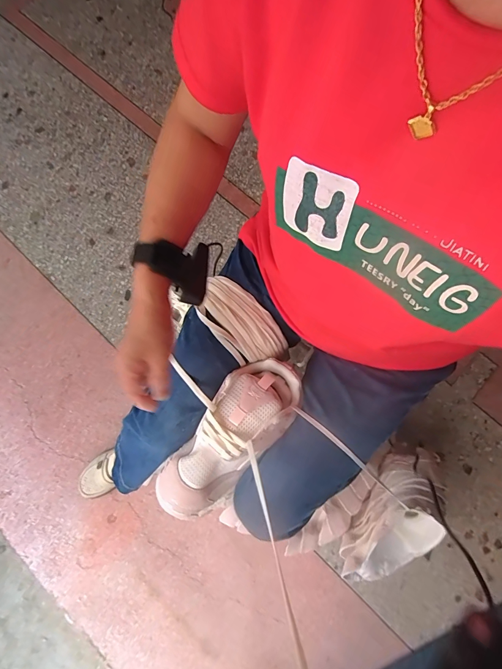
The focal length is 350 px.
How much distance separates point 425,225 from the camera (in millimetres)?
212

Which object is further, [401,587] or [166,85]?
[166,85]

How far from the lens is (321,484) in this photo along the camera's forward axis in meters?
0.451

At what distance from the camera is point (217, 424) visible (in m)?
0.459

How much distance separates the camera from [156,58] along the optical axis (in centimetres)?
135.3

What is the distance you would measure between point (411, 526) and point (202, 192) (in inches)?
28.67

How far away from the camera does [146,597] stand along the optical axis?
2.715 feet

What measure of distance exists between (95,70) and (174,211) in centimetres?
142.2

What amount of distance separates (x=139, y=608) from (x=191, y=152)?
986 millimetres

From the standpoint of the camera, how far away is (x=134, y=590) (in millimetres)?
834

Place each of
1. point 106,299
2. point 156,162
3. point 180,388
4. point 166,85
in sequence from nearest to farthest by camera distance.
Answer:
point 156,162
point 180,388
point 106,299
point 166,85

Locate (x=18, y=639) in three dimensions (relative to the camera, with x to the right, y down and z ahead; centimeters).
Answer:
(-58.4, 76.5, 86.8)

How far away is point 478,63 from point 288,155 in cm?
11.8

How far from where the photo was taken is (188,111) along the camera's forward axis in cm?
35.1

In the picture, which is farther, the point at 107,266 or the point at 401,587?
the point at 107,266

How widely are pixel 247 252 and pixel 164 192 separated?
0.176 metres

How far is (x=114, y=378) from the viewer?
94.7 cm

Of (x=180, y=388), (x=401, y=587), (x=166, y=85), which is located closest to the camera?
(x=180, y=388)

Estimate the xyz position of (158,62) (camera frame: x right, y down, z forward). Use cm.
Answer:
(-35.6, -105.5, 134.0)

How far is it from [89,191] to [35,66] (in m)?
0.761

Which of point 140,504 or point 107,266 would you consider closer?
point 140,504

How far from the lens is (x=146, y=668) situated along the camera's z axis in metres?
0.797

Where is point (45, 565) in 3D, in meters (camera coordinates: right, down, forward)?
(-0.513, 0.579, 0.866)
